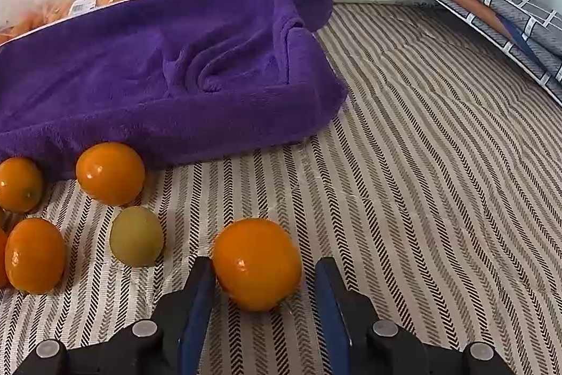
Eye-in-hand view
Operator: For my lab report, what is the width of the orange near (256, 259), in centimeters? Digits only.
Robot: 2.9
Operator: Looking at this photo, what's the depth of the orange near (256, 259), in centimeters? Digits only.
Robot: 10.6
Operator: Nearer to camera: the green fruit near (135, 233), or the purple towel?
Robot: green fruit
